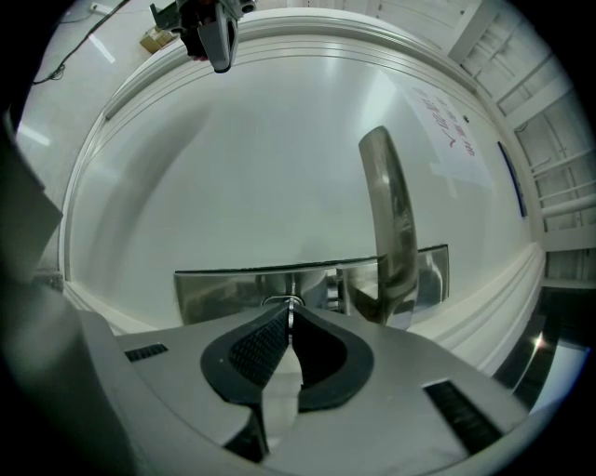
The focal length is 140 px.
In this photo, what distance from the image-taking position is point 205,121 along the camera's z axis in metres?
0.157

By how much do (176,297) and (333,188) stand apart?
0.724 ft

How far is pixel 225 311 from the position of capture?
120 mm

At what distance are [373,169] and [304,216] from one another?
7.7cm

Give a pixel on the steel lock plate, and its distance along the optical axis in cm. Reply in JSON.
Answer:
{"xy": [234, 289], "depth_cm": 12.4}

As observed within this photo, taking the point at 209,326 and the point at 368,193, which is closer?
the point at 209,326

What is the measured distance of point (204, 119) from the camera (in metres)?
0.157

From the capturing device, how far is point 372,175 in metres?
0.080

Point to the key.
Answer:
[290, 304]

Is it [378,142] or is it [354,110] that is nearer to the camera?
[378,142]

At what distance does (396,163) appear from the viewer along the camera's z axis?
67 millimetres

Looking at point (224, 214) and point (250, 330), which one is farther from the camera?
point (224, 214)

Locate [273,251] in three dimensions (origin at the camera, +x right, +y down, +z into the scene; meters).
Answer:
(-0.023, 0.015, 0.136)

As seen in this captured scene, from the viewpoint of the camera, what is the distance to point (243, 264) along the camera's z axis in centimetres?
13.4

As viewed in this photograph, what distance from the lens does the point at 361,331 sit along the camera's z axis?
0.061 meters

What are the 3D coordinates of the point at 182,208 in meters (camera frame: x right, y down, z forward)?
(-0.141, -0.034, 0.142)

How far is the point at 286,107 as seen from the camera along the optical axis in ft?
0.513

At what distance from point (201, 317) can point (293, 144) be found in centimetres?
22.0

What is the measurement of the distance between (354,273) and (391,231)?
2.56 inches

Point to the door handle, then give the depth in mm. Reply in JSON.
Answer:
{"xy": [391, 215], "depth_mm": 70}
